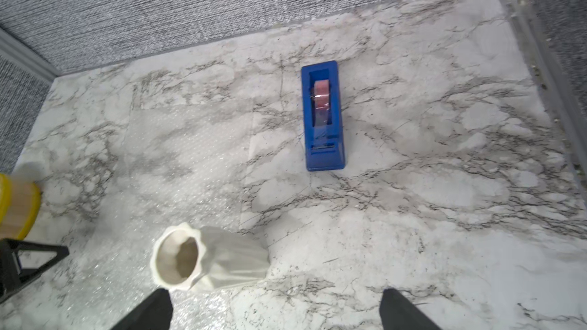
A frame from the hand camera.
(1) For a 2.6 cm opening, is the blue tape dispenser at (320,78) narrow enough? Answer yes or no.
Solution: no
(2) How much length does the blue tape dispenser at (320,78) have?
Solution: ~16.2 cm
